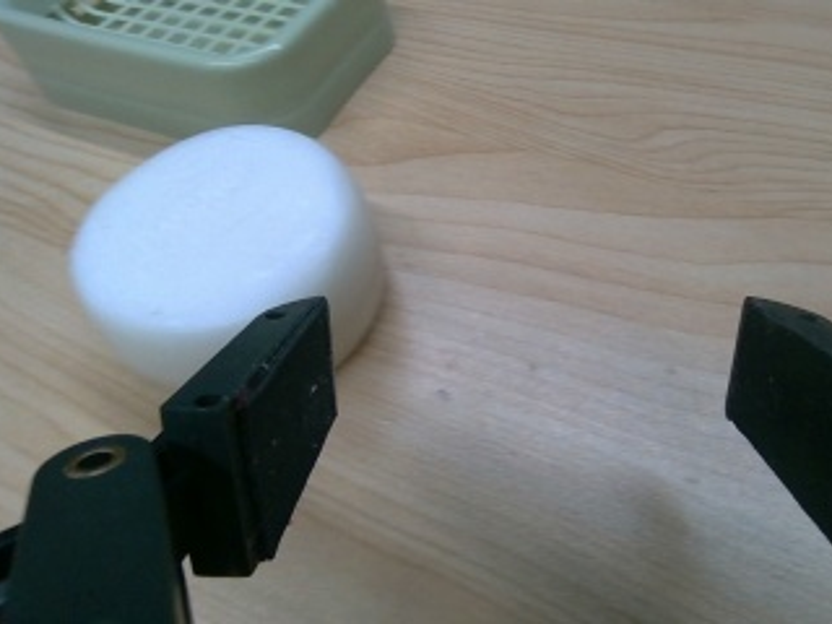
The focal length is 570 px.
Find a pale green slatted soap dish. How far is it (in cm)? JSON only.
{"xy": [180, 68], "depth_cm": 16.5}
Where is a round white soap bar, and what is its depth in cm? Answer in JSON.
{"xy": [227, 232], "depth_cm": 11.8}
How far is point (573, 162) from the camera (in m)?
0.176
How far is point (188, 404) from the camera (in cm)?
6.6
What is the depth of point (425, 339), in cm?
14.4
